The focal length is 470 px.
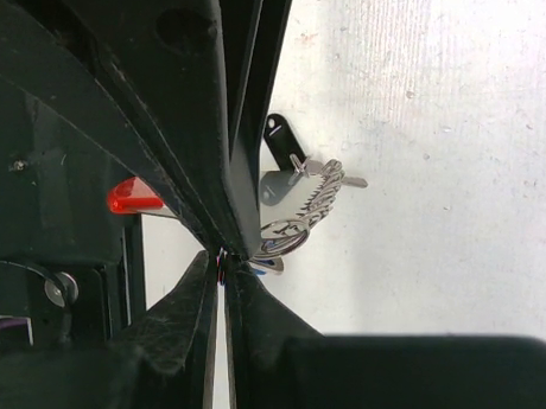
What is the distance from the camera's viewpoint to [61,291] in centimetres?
36.6

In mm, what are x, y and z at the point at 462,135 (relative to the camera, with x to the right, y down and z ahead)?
(124, -46, 320)

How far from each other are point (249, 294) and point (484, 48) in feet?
0.898

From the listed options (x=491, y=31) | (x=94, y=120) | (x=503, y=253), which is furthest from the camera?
(x=503, y=253)

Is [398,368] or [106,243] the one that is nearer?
[398,368]

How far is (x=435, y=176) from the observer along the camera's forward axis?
1.075 feet

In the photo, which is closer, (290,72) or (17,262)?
(290,72)

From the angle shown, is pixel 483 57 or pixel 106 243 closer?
pixel 483 57

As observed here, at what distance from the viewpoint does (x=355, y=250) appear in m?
0.345

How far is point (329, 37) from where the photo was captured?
0.316 m

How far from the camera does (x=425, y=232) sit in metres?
0.337

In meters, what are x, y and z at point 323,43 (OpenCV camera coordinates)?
(0.033, -0.108, 0.317)

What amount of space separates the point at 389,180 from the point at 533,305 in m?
0.132

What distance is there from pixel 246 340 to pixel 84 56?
0.052 m

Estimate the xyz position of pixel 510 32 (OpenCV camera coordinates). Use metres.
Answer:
(0.148, -0.108, 0.305)

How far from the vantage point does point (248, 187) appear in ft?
0.394

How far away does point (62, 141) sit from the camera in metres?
0.352

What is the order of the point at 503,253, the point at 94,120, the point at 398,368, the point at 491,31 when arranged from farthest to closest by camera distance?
1. the point at 503,253
2. the point at 491,31
3. the point at 94,120
4. the point at 398,368

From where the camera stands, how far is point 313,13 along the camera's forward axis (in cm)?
31.4

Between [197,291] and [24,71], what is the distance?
0.059 m

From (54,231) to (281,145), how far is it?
200 mm

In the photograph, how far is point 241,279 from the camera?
117mm

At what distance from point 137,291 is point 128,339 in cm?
31.5
